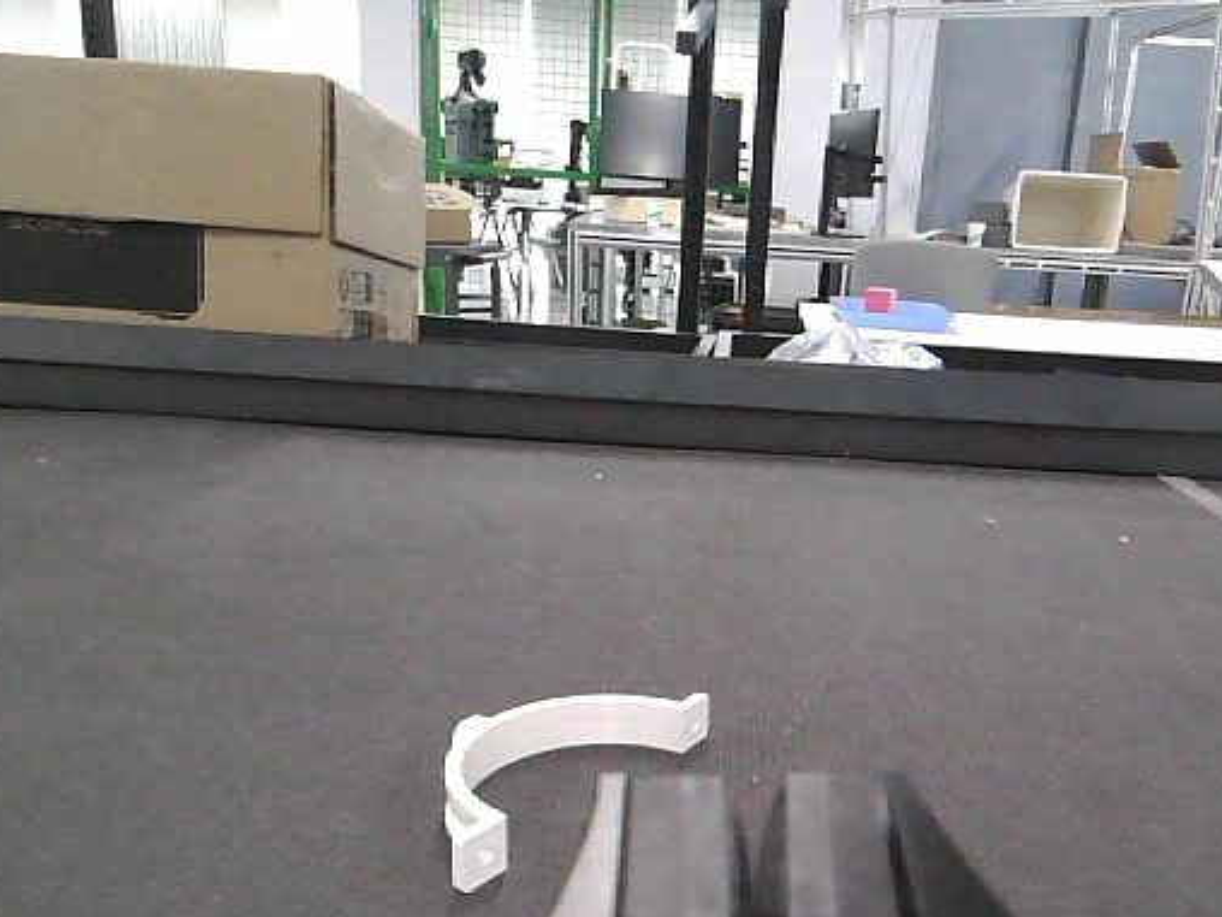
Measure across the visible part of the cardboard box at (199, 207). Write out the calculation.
True size ≈ 21.9 cm
Edges: (191, 323), (209, 71)
Apparent size = √((209 − 191)² + (323 − 71)²) = 253 px
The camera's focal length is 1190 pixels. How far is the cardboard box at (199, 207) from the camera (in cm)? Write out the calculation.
Depth = focal length × true size ÷ apparent size = 1190 × 21.9 ÷ 253 = 103.0 cm
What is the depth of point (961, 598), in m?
0.734
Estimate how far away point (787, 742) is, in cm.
53.1
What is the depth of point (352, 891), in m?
0.410
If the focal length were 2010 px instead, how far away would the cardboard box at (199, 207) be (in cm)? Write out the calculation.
Depth = focal length × true size ÷ apparent size = 2010 × 21.9 ÷ 253 = 174.0 cm
